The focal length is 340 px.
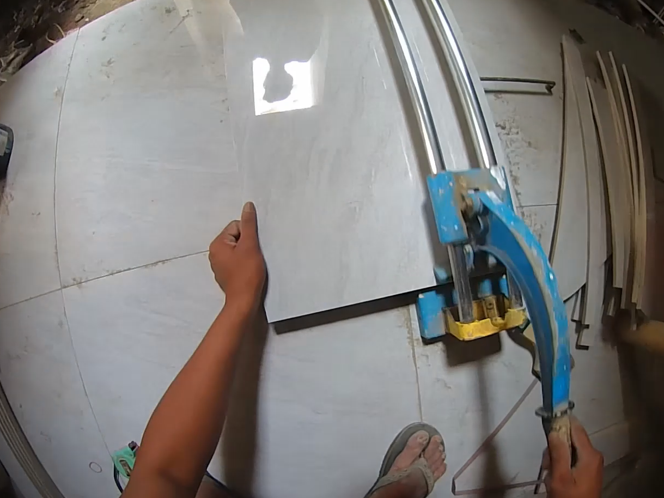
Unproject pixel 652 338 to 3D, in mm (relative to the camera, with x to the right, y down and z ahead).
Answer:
(614, 143, 404)

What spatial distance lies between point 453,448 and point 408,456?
103mm

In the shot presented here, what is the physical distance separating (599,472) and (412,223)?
0.394m

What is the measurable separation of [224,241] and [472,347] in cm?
40.8

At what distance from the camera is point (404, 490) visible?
420 mm

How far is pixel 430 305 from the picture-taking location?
0.464m

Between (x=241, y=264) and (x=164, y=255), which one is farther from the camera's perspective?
(x=164, y=255)

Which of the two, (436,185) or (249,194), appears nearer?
(436,185)

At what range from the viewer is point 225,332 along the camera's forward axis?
0.374m

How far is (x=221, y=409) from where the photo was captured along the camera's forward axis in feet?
1.105

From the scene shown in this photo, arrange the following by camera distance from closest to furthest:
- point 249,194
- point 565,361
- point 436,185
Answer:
point 565,361, point 436,185, point 249,194

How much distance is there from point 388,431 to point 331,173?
0.409m

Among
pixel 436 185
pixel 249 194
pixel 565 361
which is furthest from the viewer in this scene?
pixel 249 194

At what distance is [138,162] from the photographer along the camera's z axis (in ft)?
1.568

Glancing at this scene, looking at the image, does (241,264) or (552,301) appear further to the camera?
(241,264)

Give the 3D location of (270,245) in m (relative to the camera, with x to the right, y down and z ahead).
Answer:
(-0.083, -0.005, 0.447)

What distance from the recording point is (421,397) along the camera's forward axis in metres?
0.485

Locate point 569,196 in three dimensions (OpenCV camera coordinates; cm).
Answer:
(42.1, -11.2, 49.0)

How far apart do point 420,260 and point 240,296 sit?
24.5cm

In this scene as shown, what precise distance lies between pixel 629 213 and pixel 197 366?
76.6 centimetres

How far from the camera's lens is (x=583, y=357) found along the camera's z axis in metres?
0.506

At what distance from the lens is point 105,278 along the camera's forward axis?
47.2 centimetres

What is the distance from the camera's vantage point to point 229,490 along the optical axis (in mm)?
450
